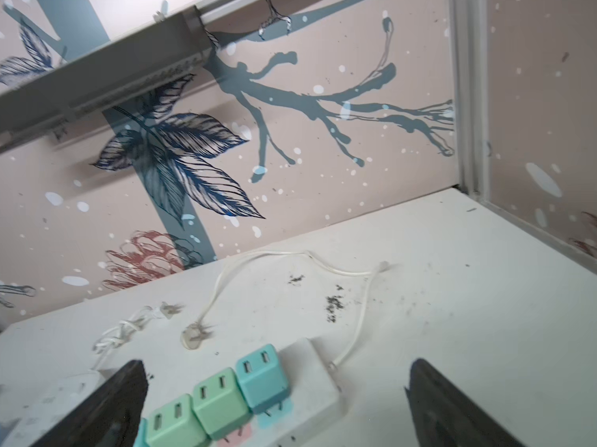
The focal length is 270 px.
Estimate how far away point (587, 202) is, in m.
0.333
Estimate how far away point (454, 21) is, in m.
0.437
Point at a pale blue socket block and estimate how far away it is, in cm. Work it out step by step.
Location: (263, 383)
Endpoints: (241, 389), (283, 370)
Apparent size = √((283 - 241)² + (389 - 370)²) = 46 px
Actual size ≈ 4.0 cm
Depth = focal length × actual size / apparent size = 270 × 4.0 / 46 = 23.5 cm
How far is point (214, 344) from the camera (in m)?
0.388
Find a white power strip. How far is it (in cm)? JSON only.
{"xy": [282, 428], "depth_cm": 23.8}
